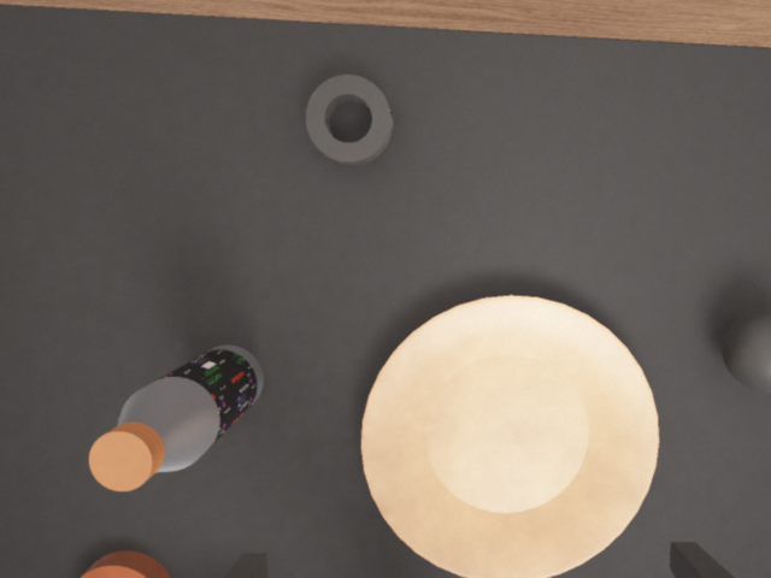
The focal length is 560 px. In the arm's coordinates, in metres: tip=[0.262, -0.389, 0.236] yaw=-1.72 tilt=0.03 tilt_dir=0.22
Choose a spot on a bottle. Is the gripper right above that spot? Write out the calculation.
Bottle: at (177, 418)
Where the gripper would land: (441, 338)
Offset right in the image ≈ -0.143 m
Offset up in the image ≈ -0.019 m
Image right, in the arm's axes = (cos(yaw), sin(yaw)) = (cos(-1.72), sin(-1.72)) = (-0.149, -0.989)
Image up, in the arm's axes = (-sin(yaw), cos(yaw)) = (0.989, -0.149)
Move = offset right × image right + offset up × image up = -0.143 × (-0.149, -0.989) + (-0.019) × (0.989, -0.149) = (0.003, 0.144) m
Target = tip + move = (0.262, -0.389) + (0.003, 0.144) = (0.265, -0.245) m
Length of the move = √(0.003² + 0.144²) = 0.144 m
Lined up (within 0.02 m)? 0.144 ≥ 0.02, so no
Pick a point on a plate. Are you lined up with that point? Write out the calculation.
Plate: at (510, 438)
Where the gripper would land: (441, 338)
Offset right in the image ≈ 0.050 m
Offset up in the image ≈ -0.078 m
Image right, in the arm's axes = (cos(yaw), sin(yaw)) = (cos(-1.72), sin(-1.72)) = (-0.149, -0.989)
Image up, in the arm's axes = (-sin(yaw), cos(yaw)) = (0.989, -0.149)
Move = offset right × image right + offset up × image up = 0.050 × (-0.149, -0.989) + (-0.078) × (0.989, -0.149) = (-0.085, -0.038) m
Target = tip + move = (0.262, -0.389) + (-0.085, -0.038) = (0.177, -0.427) m
Length of the move = √((-0.085)² + (-0.038)²) = 0.093 m
Lined up (within 0.02 m)? 0.093 ≥ 0.02, so no
